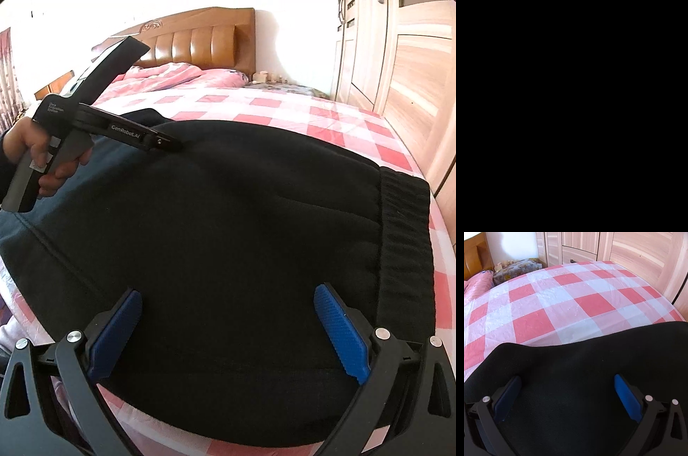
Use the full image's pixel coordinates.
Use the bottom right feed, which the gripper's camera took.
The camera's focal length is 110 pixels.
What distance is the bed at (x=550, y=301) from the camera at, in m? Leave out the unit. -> 0.182
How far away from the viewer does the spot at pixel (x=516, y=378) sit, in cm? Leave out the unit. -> 9.2
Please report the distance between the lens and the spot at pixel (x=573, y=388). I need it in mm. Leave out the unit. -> 97
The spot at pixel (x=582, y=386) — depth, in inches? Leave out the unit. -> 3.9
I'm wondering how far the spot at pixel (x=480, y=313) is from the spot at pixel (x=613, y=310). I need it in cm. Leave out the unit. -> 27.0
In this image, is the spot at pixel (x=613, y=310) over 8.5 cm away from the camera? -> yes
